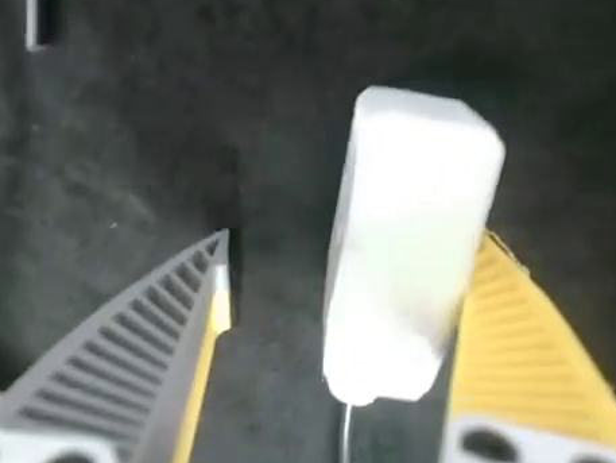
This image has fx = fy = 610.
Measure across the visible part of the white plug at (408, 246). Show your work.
True size ~ 5.5 cm
Edge pixels: (381, 395), (435, 98)
Size in pixels = sqrt((435 - 381)**2 + (395 - 98)**2) = 302 px
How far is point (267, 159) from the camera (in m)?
0.123
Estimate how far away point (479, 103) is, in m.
0.115
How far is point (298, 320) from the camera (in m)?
0.138
